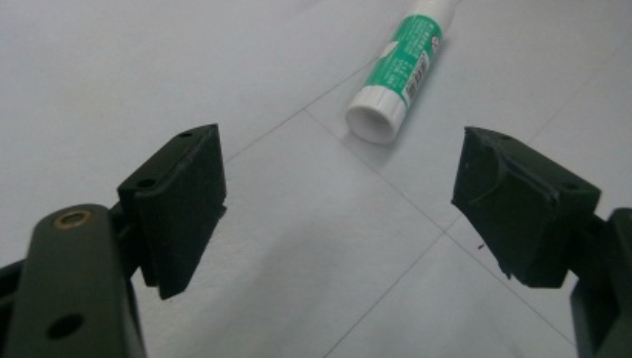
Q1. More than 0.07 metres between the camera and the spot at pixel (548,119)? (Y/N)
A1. Y.

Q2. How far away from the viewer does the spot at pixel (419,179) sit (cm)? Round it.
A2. 15 centimetres.

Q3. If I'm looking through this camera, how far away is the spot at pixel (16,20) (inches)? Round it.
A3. 8 inches.

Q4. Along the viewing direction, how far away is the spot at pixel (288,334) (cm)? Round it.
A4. 12 centimetres.

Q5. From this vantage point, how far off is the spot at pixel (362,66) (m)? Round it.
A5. 0.19 metres.

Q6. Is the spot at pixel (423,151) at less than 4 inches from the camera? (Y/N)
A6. N.

